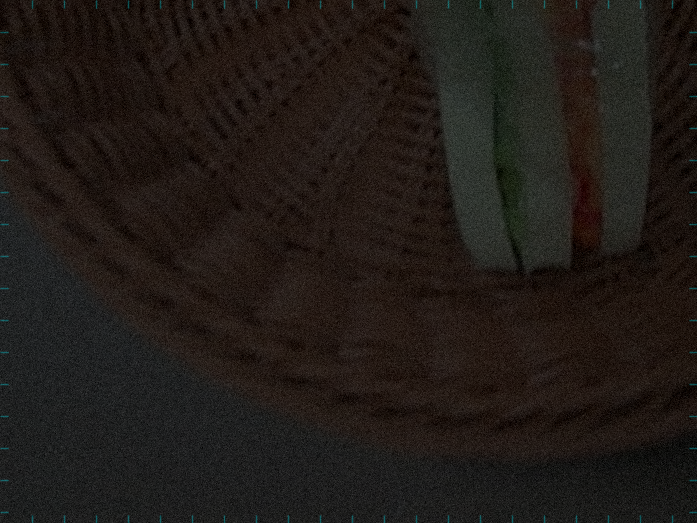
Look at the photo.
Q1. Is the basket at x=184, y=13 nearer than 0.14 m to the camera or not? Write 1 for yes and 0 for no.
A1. 0

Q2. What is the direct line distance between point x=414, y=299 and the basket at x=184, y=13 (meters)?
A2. about 0.106 m

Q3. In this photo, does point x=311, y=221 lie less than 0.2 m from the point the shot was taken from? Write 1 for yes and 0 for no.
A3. 0

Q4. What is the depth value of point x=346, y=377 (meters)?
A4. about 0.222 m

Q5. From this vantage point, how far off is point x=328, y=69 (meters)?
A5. about 0.271 m

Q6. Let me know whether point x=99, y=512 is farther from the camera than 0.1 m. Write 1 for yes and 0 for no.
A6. 1

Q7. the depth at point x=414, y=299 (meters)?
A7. about 0.260 m

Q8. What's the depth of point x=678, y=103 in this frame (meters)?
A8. about 0.261 m

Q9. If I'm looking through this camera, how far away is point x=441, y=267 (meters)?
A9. about 0.262 m

